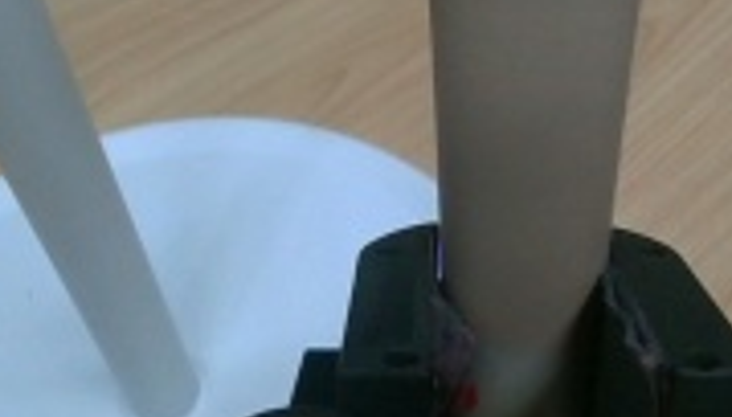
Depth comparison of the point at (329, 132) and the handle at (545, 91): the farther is the point at (329, 132).
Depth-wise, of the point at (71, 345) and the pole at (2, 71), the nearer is the pole at (2, 71).
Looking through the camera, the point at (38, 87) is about 0.16 m away.
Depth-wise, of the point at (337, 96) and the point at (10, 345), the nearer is the point at (10, 345).
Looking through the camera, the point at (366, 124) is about 0.32 m away.
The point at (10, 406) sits 0.25 m from the camera.
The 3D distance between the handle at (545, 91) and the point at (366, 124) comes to 0.25 m.
